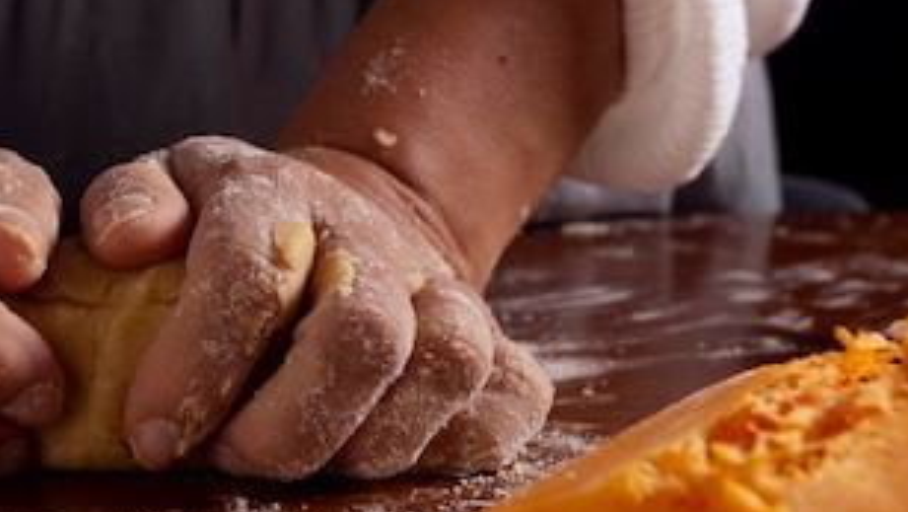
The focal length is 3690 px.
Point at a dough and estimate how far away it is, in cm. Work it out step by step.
Location: (119, 338)
Edges: (36, 454), (306, 226)
Apparent size = sqrt((306 - 36)^2 + (454 - 226)^2) = 353 px
Actual size ≈ 8.6 cm
Distance from the camera = focal length * actual size / apparent size = 3690 * 8.6 / 353 = 89.9 cm
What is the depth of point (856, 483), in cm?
75.6
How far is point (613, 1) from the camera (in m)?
1.018
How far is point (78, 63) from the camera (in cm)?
117.9
